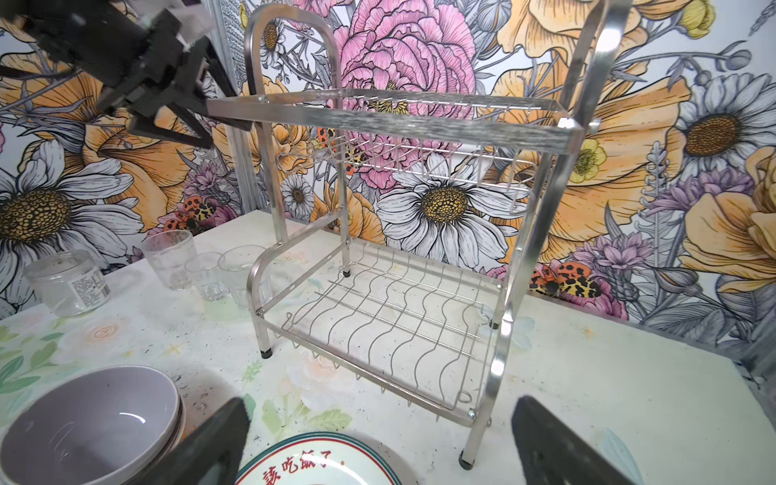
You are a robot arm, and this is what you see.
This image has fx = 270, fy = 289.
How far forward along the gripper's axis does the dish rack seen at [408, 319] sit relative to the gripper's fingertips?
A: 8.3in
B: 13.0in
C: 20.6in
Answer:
B
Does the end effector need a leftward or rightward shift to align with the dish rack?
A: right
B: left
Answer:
A
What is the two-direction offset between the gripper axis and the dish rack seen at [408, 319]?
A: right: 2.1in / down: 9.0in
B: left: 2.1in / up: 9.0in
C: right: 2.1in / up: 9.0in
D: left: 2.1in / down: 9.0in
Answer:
A
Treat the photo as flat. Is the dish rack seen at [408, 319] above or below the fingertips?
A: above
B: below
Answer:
A
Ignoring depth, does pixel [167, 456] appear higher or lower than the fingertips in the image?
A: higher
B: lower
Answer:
B
